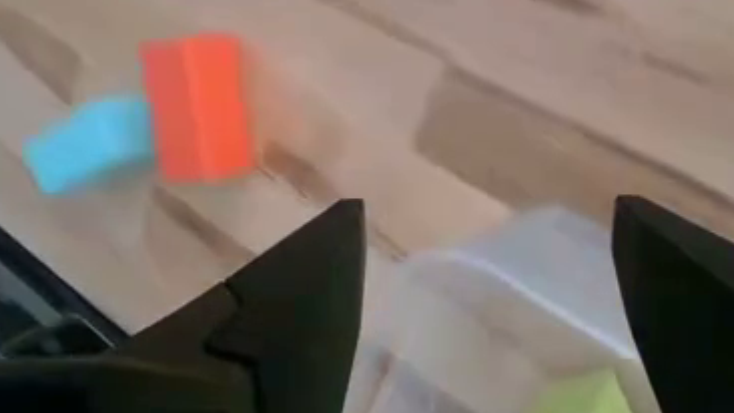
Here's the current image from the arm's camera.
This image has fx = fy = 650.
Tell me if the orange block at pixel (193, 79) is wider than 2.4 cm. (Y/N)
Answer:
Y
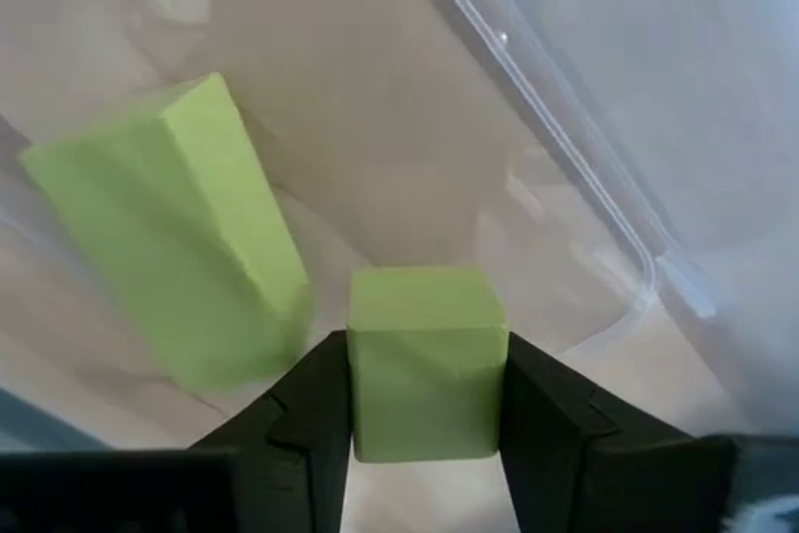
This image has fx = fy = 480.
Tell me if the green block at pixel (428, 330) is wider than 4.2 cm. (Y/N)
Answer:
N
